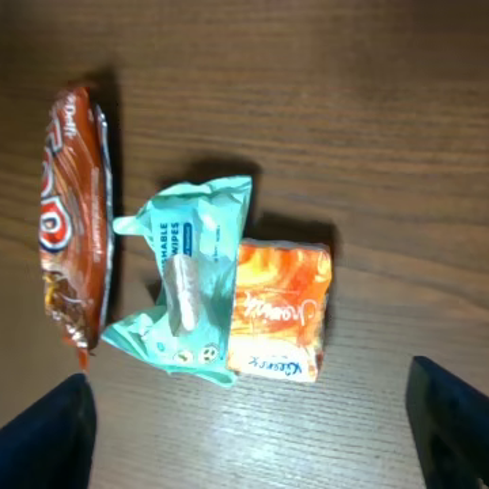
Locate the teal packet first; is the snack bag at (285, 269) on its left or right side in the image? -> right
is the snack bag at (285, 269) more than 9 centimetres across
Return a boolean. -> false
